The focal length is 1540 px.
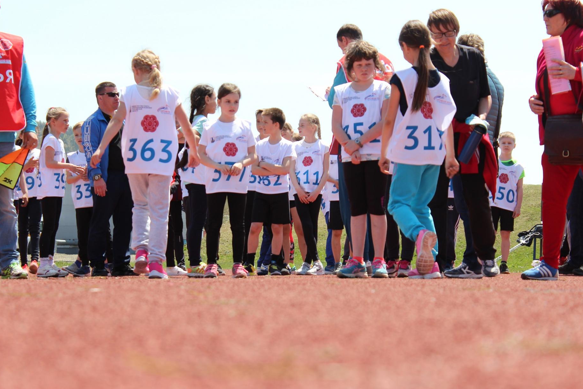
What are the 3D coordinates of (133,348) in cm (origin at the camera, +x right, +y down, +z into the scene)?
(-52, 50, 507)

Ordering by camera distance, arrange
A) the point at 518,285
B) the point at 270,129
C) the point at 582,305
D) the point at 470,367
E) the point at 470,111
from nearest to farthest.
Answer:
the point at 470,367
the point at 582,305
the point at 518,285
the point at 470,111
the point at 270,129

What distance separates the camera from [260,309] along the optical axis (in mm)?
6892

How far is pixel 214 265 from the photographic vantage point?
14.3 metres

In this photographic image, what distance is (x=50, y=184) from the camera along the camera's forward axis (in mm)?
18743

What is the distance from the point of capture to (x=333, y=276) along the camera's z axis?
630 inches

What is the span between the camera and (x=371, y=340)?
5.28 m

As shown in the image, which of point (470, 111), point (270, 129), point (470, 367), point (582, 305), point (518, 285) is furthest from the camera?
point (270, 129)

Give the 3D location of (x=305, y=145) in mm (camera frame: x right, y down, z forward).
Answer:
(190, -656, 20875)

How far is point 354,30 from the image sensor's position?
16309 mm

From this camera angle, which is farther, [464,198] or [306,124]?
[306,124]

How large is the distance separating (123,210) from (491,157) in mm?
4132

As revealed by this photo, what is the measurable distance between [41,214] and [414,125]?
27.5 ft

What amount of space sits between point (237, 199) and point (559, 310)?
8.28 metres

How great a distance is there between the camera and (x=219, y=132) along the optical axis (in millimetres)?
15296

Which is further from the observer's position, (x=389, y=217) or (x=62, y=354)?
(x=389, y=217)

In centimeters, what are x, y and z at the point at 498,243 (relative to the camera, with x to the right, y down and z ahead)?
(587, 141, 4383)

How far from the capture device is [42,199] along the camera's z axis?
1918 centimetres

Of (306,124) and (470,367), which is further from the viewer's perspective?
(306,124)

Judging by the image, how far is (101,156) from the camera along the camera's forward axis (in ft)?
45.8

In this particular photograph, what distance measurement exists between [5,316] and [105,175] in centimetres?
854

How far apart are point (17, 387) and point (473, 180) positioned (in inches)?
383

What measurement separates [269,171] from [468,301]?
1025cm
